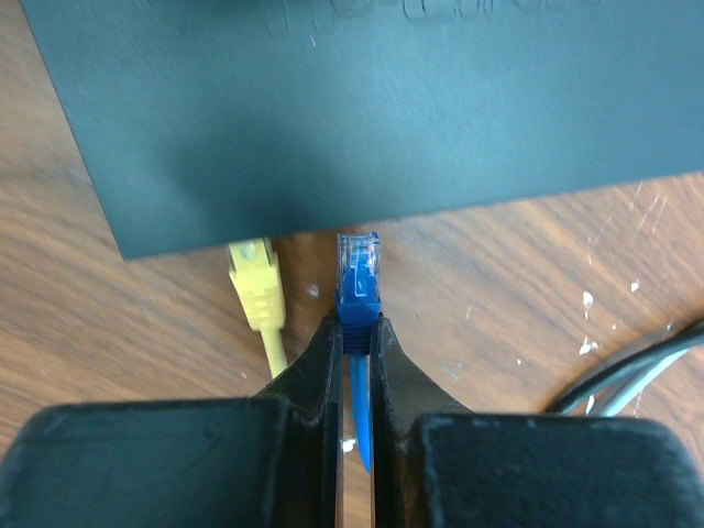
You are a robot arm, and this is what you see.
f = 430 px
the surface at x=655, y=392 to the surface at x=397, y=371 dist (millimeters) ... 171
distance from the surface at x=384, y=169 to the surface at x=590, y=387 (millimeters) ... 142
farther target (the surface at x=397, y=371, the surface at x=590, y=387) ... surface at x=590, y=387
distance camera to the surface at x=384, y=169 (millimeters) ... 105
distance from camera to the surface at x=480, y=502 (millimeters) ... 29
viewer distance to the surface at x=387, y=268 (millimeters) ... 146
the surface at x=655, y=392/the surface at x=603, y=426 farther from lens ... surface at x=655, y=392
